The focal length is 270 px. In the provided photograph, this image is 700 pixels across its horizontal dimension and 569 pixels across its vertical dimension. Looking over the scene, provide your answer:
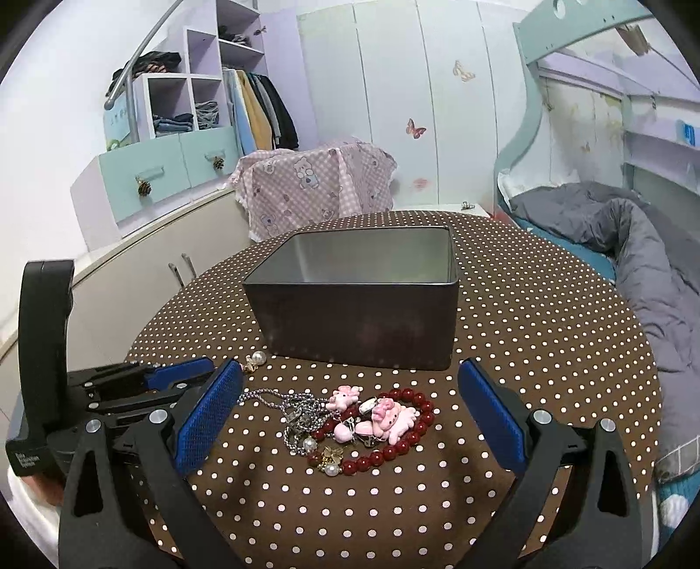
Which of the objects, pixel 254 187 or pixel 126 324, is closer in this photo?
pixel 126 324

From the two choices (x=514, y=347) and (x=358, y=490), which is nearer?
(x=358, y=490)

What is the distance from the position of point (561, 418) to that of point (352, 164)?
1.072m

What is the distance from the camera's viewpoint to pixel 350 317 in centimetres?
16.7

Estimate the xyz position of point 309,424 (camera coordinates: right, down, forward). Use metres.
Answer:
(-0.022, 0.080, 0.141)

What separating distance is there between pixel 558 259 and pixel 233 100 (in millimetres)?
1406

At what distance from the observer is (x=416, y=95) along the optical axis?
1.272 metres

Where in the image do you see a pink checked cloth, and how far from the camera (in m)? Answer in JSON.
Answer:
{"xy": [315, 187], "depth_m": 0.996}

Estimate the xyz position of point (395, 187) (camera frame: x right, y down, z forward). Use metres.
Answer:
(0.297, -0.616, 1.617)

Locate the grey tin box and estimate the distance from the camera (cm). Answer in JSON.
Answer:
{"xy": [359, 319], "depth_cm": 16.6}

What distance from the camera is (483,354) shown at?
0.560ft

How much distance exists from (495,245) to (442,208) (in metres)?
1.329

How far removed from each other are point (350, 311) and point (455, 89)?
1676 millimetres

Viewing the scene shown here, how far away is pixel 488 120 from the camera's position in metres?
1.236

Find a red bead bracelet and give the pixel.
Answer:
(393, 451)

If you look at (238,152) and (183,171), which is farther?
(238,152)

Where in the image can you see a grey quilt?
(647, 262)

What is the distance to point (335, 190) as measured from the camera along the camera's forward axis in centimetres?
97.6

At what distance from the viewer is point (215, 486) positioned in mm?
109

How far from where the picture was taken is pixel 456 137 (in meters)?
1.356

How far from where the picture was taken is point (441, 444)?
122mm
